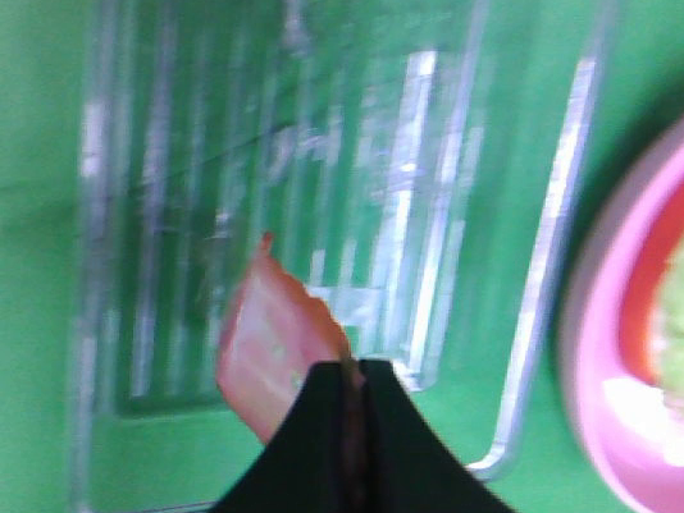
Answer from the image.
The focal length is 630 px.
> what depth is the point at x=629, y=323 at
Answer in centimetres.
25.6
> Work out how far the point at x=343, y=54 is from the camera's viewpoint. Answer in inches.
7.9
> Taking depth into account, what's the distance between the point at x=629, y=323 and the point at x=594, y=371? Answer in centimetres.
2.5
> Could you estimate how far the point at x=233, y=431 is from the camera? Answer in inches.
9.0
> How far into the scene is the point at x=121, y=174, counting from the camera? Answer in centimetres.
19.1
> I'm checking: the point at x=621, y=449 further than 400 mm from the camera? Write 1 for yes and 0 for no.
0
